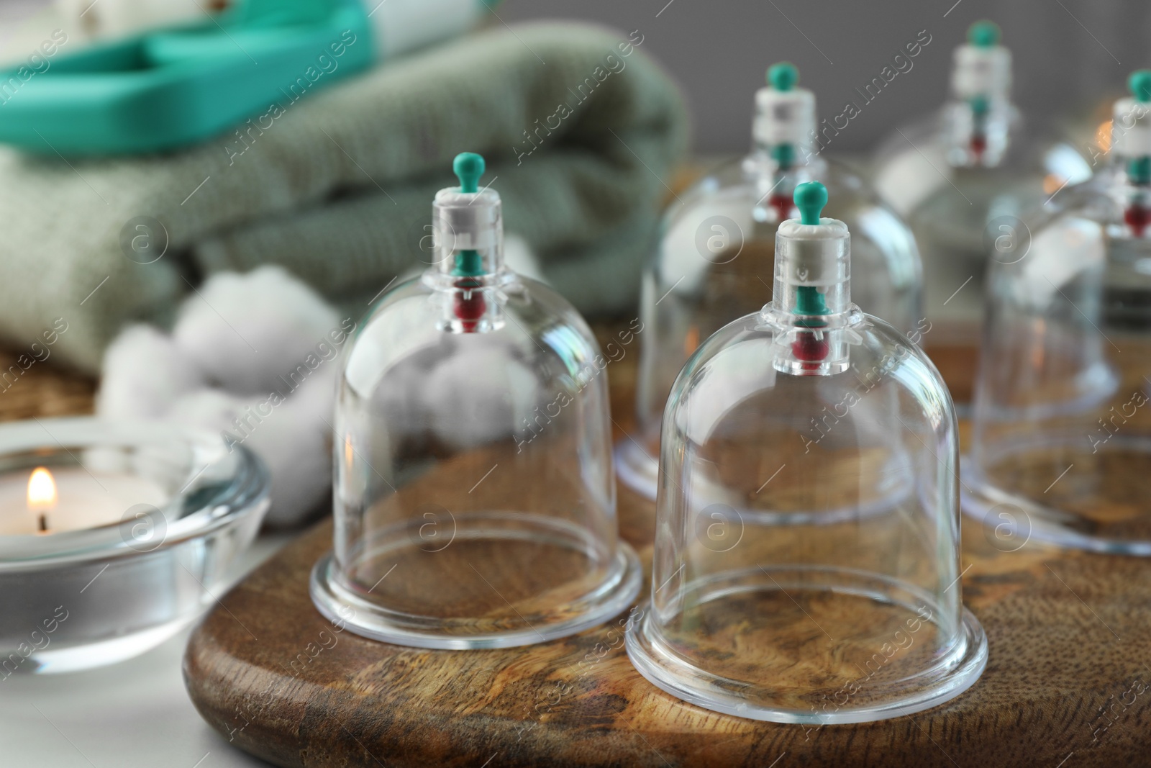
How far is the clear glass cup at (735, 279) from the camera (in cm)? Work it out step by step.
Edges: (615, 448), (921, 265)
Real span ≈ 7.6 cm
Span in pixels = √((921 - 615)² + (448 - 265)²) = 357 px
Focal length ≈ 2850 px
Depth = focal length × real span / span in pixels = 2850 × 7.6 / 357 = 60.7 cm
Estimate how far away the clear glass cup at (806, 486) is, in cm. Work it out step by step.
Edges: (806, 181), (806, 723)
Real span ≈ 9.8 cm
Span in pixels = 723 - 181 = 542 px
Depth = focal length × real span / span in pixels = 2850 × 9.8 / 542 = 51.5 cm
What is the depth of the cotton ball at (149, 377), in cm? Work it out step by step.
Edges: (100, 382), (204, 382)
Real span ≈ 2.2 cm
Span in pixels = 204 - 100 = 104 px
Depth = focal length × real span / span in pixels = 2850 × 2.2 / 104 = 60.3 cm
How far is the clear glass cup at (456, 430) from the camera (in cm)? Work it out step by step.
Edges: (475, 154), (475, 647)
Real span ≈ 9.4 cm
Span in pixels = 647 - 154 = 493 px
Depth = focal length × real span / span in pixels = 2850 × 9.4 / 493 = 54.3 cm
